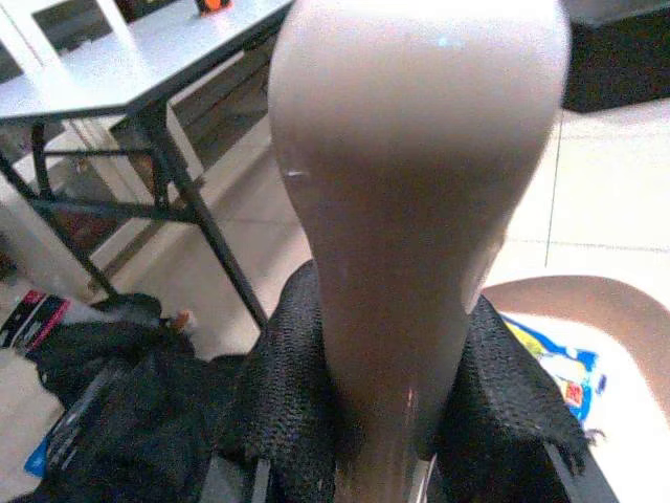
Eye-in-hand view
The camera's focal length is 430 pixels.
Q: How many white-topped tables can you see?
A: You can see one white-topped table.
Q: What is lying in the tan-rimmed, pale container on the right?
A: A crumpled blue and yellow item that looks like a wrapper is in the container.
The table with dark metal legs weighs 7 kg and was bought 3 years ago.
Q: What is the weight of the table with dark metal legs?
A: 7 kg
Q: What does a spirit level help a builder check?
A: It helps check whether a surface is truly horizontal or vertical.
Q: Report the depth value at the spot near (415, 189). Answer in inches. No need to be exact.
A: 2 in
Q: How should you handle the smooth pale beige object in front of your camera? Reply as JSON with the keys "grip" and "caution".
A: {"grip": "hold it firmly around its narrower part", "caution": "its smooth surface may slip, so move it slowly"}
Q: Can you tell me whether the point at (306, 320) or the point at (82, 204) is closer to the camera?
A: The point at (306, 320)
